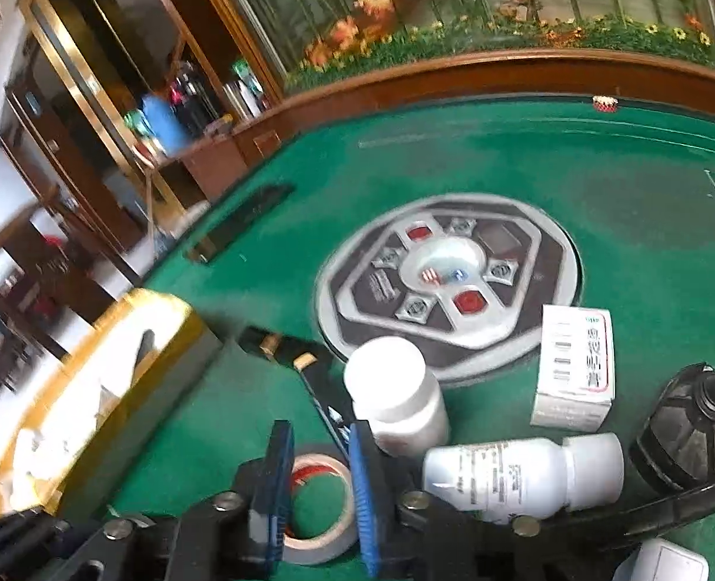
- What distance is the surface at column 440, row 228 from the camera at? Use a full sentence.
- The z-distance from the camera to the surface at column 440, row 228 is 28.5 cm.
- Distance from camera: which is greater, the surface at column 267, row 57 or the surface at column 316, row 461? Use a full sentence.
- Between the surface at column 267, row 57 and the surface at column 316, row 461, the one lying at greater depth is the surface at column 267, row 57.
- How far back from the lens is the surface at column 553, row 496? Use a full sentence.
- From the viewpoint of this photo, the surface at column 553, row 496 is 10.0 cm away.
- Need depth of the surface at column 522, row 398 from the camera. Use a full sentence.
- The surface at column 522, row 398 has a depth from the camera of 16.1 cm.
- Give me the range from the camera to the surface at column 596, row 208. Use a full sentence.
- The estimated depth of the surface at column 596, row 208 from the camera is 24.1 cm.
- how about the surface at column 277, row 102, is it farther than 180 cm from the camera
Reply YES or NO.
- NO
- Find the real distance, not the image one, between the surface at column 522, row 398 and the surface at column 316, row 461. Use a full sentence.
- The estimated distance from the surface at column 316, row 461 to the surface at column 522, row 398 is 10.6 cm.
